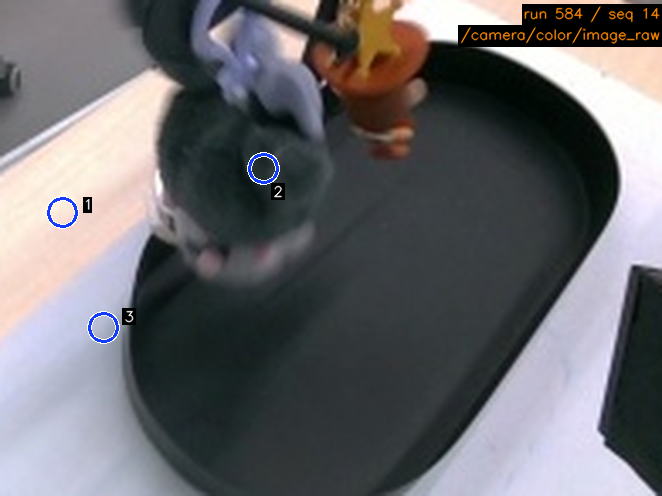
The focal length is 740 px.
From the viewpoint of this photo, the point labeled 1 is 38 cm away.
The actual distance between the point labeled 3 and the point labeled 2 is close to 13 cm.
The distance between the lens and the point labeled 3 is 32 cm.
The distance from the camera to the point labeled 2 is 25 cm.
